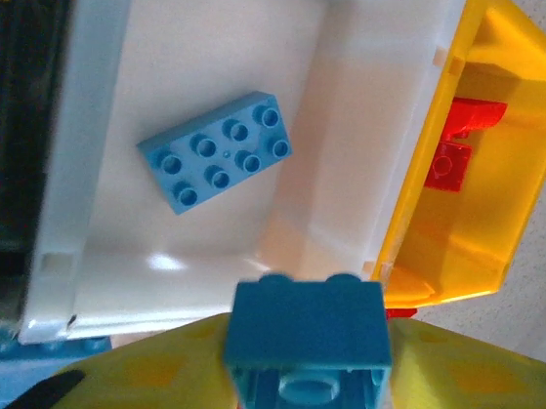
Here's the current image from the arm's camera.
On the image's horizontal axis, does the yellow bin at pixel x=525, y=206 fall left or right of the eight-stud blue lego at pixel x=216, y=152? Answer: Right
one word, left or right: which side of the white bin at pixel x=85, y=157 is the eight-stud blue lego at pixel x=216, y=152 on in the picture? Answer: Right
Would the eight-stud blue lego at pixel x=216, y=152 turn out too wide for fingers spreading to 80 millimeters? Answer: No
Compared with the eight-stud blue lego at pixel x=216, y=152, is the white bin at pixel x=85, y=157 farther from the camera or closer to it? Answer: Closer
For the white bin at pixel x=85, y=157 to reach the yellow bin at pixel x=525, y=206, which depth direction relative to the camera is needed: farther or closer? Answer: Farther
